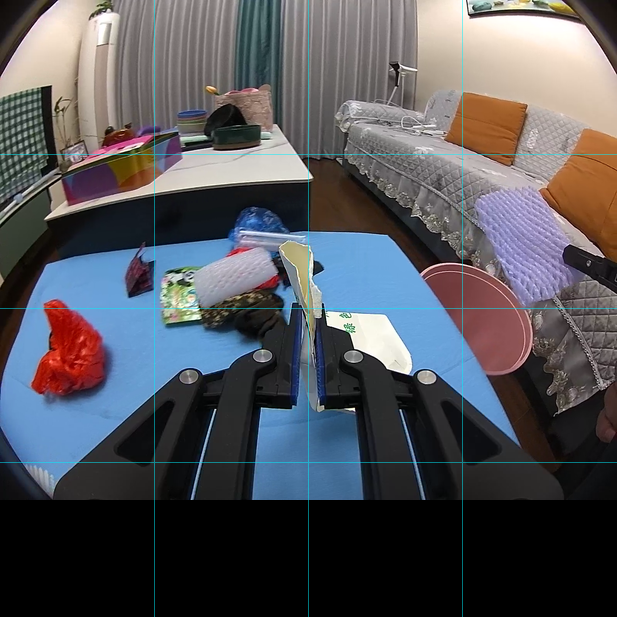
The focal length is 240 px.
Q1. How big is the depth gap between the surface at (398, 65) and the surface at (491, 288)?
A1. 113.2 cm.

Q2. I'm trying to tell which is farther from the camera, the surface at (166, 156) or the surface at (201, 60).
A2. The surface at (201, 60).

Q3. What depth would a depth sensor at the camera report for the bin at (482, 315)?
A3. 38.8 cm.

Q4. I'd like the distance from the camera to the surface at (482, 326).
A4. 38.6 cm.

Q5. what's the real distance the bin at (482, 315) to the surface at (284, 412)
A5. 44.1 cm.

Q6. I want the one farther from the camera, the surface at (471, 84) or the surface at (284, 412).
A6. The surface at (471, 84).

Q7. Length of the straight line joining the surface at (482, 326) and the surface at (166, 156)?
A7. 76.3 cm.

